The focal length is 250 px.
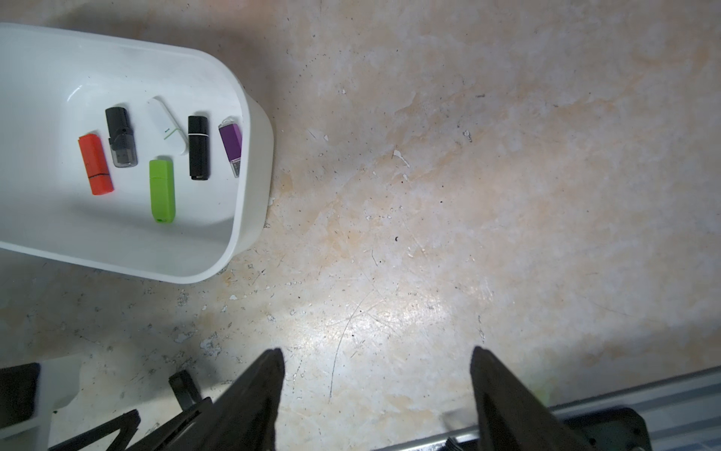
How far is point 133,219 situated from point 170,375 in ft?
0.541

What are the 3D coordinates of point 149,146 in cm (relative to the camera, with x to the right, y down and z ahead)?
(-21.9, -7.2, 25.5)

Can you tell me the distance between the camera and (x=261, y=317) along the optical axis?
0.266 m

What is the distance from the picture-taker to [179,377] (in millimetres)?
272

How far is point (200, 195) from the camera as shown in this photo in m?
0.256

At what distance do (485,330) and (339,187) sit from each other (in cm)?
19.4

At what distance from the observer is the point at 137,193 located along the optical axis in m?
0.261

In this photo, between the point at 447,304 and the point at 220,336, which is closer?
the point at 447,304

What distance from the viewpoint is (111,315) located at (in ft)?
0.917

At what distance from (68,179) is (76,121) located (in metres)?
0.057

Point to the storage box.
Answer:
(254, 164)

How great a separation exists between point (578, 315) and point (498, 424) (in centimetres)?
23.1

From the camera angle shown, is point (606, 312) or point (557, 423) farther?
point (606, 312)

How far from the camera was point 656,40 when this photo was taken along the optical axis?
21.6 cm

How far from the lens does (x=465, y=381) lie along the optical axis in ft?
0.832

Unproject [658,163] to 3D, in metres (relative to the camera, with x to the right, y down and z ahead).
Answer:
(0.260, -0.048, 0.224)

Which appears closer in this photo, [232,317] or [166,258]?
[166,258]

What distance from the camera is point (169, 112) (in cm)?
25.2
